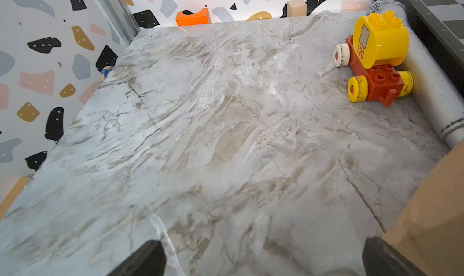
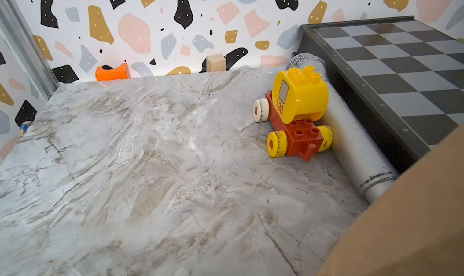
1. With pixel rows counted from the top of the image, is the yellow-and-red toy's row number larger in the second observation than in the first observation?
yes
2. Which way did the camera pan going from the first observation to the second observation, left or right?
right
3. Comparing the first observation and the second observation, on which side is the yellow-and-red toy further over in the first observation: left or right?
right
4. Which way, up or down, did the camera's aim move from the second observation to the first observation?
down
